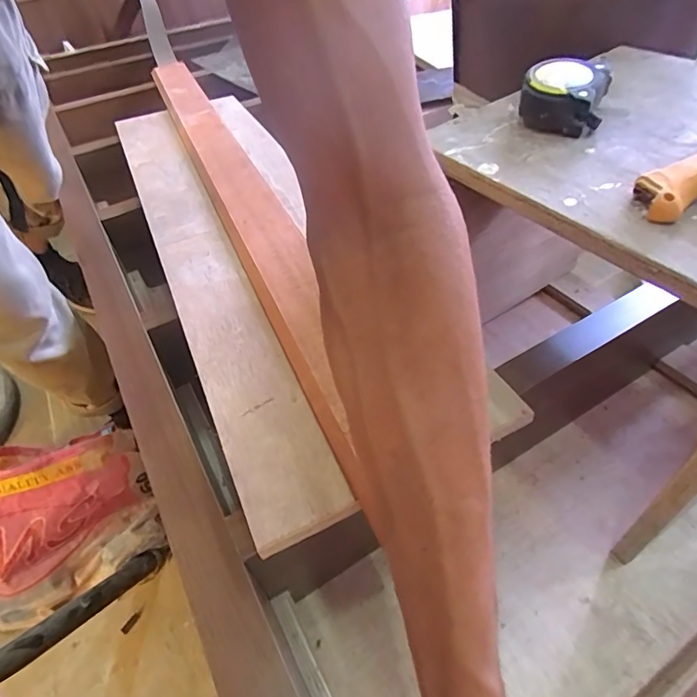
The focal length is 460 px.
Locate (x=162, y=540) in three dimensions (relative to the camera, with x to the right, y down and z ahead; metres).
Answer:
(-0.281, 0.291, 0.696)

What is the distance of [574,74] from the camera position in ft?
1.333

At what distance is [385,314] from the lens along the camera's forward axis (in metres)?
0.194

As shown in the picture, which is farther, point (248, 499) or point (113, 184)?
point (113, 184)

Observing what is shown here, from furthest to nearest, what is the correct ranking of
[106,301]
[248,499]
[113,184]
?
[113,184], [106,301], [248,499]

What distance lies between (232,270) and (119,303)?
14.6cm

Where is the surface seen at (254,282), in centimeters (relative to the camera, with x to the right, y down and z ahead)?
(-11.1, -7.8, 54.2)

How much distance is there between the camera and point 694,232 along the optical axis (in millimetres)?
294

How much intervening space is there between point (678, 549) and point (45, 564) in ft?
2.509

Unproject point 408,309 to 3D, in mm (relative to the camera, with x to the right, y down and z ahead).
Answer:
(24, -16, 189)

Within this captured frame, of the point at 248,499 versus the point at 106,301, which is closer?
the point at 248,499

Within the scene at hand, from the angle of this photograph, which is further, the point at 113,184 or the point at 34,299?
the point at 113,184

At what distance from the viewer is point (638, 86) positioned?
457mm

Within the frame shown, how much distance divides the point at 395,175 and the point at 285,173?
0.619m

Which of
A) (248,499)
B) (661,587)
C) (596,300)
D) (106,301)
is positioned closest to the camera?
(248,499)

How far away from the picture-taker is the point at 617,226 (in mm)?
312

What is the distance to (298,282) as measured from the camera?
20.40 inches

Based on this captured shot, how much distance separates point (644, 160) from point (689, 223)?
8.6cm

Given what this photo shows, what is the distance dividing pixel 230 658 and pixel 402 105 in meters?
0.339

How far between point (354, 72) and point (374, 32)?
0.015 m

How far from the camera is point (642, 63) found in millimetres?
488

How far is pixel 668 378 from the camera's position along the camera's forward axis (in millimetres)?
613

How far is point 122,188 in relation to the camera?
1.002 m
